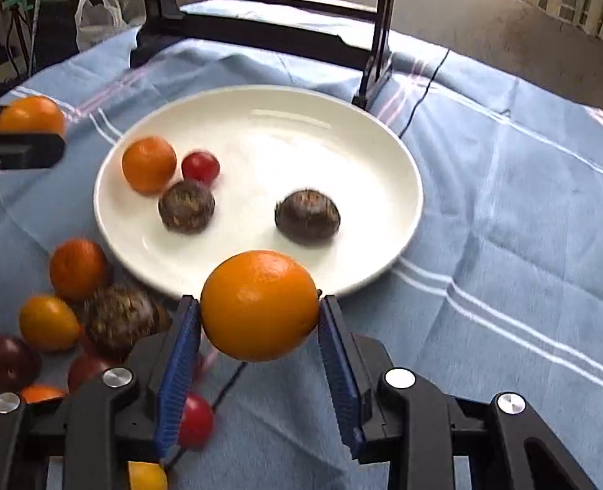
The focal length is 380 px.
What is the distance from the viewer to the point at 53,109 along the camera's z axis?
0.148 m

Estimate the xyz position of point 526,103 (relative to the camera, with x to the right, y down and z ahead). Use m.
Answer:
(0.344, -0.199, 0.471)

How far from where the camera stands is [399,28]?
3.196 ft

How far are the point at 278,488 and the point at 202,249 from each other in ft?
0.549

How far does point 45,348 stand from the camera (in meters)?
0.191

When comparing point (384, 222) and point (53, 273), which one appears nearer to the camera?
point (53, 273)

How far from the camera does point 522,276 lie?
27.4 centimetres

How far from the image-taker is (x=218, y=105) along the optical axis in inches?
14.03

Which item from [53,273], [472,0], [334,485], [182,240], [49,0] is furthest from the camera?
[49,0]

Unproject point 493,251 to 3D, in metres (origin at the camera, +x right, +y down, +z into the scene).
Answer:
(0.160, 0.009, 0.290)

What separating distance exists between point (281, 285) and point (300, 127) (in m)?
0.278

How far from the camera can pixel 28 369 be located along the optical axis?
0.587 ft

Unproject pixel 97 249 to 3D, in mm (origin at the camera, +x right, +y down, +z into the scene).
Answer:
(-135, 6, 229)

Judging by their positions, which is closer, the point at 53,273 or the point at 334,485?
the point at 334,485

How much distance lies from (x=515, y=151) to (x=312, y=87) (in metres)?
0.261

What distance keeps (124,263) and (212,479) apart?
5.41 inches

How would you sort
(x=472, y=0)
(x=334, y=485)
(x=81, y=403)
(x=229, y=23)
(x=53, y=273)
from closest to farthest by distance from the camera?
(x=81, y=403) → (x=334, y=485) → (x=53, y=273) → (x=229, y=23) → (x=472, y=0)

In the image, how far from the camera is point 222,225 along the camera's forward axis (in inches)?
11.06

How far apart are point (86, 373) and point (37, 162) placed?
109mm

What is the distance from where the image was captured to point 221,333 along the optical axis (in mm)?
112

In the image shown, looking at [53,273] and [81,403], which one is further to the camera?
[53,273]

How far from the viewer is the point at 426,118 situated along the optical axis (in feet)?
1.361

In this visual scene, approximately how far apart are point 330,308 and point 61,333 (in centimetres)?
17.5
